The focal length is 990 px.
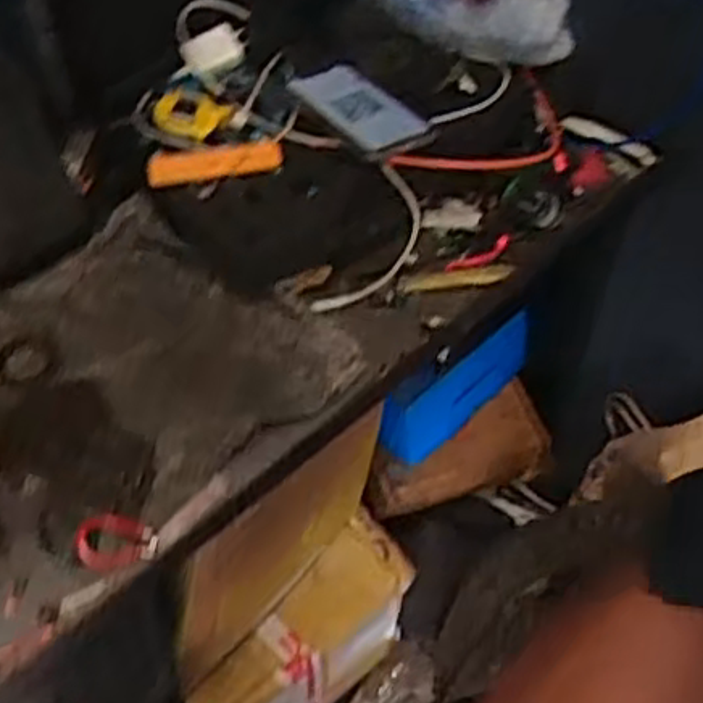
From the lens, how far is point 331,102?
0.868m

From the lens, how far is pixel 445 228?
896 mm

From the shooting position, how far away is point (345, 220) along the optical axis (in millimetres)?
801

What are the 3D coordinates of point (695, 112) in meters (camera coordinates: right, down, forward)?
(0.314, -0.218, 0.905)

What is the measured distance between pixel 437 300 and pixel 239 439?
21.3 centimetres

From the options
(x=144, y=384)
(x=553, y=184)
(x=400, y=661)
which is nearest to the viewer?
(x=144, y=384)

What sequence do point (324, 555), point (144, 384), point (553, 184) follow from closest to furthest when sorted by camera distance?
1. point (144, 384)
2. point (553, 184)
3. point (324, 555)

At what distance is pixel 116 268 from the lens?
84.2 centimetres

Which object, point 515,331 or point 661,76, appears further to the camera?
point 515,331

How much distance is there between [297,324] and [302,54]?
0.950ft

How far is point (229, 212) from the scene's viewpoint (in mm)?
808

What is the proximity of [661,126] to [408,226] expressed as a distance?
265mm

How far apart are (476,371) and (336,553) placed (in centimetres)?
26.0

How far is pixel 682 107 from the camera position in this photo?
90.4 cm

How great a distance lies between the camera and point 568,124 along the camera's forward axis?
960mm

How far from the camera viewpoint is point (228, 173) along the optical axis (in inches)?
33.05

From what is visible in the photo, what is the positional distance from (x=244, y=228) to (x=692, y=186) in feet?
1.364

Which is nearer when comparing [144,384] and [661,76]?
[144,384]

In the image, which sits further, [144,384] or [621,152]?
[621,152]

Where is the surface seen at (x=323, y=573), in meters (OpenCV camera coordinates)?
(-0.031, 0.242, 1.094)

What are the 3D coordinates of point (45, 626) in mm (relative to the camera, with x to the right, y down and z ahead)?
(-193, 174, 629)

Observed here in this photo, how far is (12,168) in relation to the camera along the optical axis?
799mm

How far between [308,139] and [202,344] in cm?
22.4
